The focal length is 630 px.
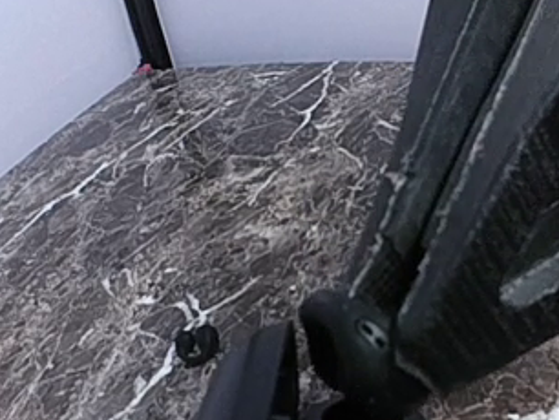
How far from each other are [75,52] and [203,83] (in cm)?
19.6

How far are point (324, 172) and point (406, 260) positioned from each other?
397mm

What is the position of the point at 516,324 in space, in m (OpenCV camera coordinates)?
(0.035, 0.017, 0.088)

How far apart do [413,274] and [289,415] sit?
0.030 metres

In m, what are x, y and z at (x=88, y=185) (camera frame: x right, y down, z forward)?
(-0.180, -0.025, 0.574)

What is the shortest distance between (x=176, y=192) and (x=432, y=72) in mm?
430

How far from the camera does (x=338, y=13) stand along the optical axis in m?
0.740

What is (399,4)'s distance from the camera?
69.6 cm

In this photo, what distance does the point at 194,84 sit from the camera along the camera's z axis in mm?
730

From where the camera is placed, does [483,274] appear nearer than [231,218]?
Yes

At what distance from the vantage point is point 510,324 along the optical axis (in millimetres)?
88

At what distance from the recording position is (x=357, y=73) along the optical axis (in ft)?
2.111

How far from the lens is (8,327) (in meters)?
0.419

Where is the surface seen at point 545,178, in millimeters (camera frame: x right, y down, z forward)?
(37, -5, 82)

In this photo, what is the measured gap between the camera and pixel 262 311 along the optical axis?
369 mm

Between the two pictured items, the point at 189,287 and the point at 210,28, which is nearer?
the point at 189,287

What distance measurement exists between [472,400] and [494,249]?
0.222 meters

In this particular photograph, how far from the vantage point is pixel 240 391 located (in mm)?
91

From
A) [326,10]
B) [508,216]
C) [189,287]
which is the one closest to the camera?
[508,216]

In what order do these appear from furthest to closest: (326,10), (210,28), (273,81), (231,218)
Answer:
(210,28) → (326,10) → (273,81) → (231,218)

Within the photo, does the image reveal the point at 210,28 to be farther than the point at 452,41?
Yes

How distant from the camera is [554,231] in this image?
3.79 inches

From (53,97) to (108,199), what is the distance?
0.288 metres
